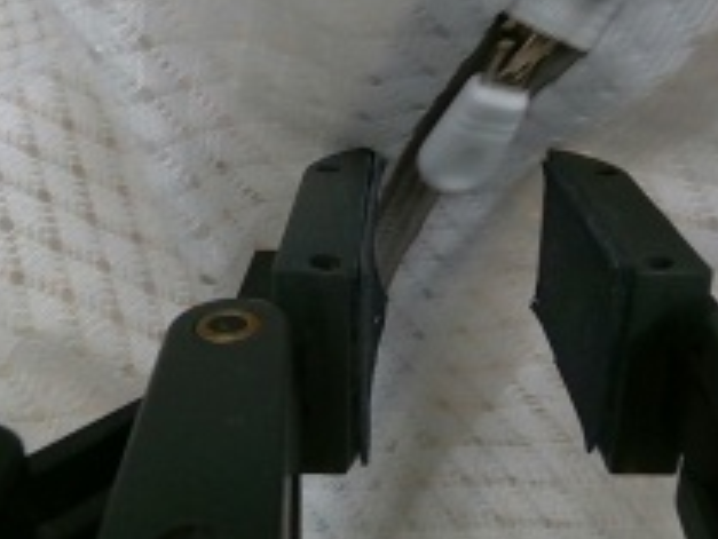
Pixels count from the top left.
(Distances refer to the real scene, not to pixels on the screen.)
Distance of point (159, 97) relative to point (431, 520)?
9 cm
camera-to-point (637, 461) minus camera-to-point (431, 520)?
-5 cm
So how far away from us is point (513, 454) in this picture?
14 cm
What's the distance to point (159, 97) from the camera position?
14 cm
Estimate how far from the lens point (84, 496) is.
7 cm
